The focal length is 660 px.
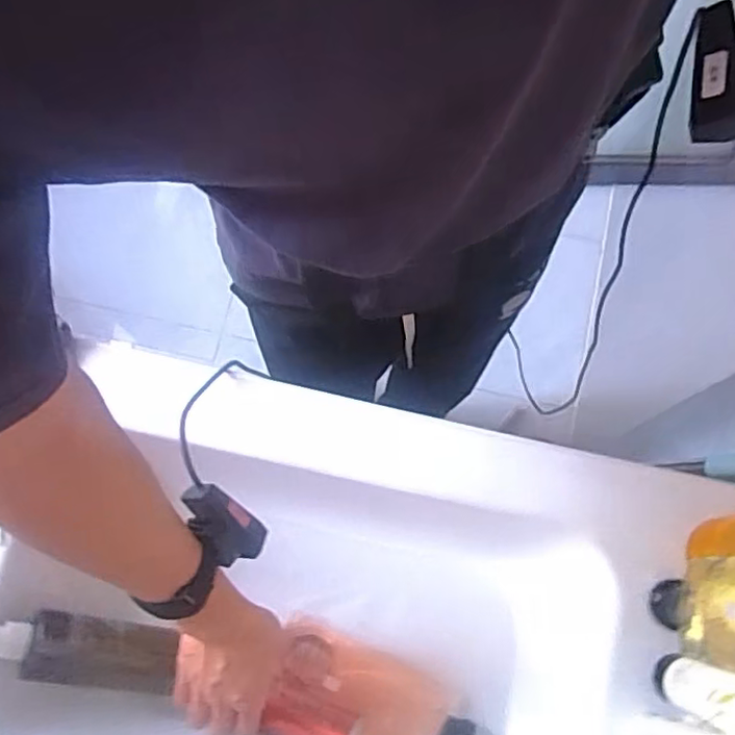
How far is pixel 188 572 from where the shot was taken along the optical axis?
1.500 ft

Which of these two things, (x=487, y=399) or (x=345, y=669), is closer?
(x=345, y=669)

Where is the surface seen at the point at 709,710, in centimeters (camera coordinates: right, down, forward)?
(24.9, 25.1, 44.1)

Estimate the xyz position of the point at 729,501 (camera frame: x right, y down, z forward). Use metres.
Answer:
(0.325, 0.123, 0.562)

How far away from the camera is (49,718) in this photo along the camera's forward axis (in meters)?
0.577

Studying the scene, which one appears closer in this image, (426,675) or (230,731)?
(230,731)

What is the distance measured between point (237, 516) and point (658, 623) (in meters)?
0.375

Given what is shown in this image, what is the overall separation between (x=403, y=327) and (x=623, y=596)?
0.321 meters

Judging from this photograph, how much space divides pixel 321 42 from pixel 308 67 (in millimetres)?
11

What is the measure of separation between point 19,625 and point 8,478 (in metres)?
0.306

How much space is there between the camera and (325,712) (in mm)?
603

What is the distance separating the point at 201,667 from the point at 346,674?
160mm

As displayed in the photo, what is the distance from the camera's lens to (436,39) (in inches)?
11.53

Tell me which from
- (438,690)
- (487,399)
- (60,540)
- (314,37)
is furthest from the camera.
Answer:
(487,399)

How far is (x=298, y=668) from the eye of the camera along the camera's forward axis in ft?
2.072

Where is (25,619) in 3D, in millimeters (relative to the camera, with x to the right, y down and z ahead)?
(-301, 229, 573)

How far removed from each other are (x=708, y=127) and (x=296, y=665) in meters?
0.569

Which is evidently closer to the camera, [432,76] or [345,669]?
[432,76]

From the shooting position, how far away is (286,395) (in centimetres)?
63.3

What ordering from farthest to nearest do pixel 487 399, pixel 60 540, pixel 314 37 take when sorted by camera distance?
pixel 487 399 → pixel 60 540 → pixel 314 37

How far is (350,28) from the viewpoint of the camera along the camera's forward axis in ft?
0.959

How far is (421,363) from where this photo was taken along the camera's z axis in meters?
0.756

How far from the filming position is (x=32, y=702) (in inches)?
22.58
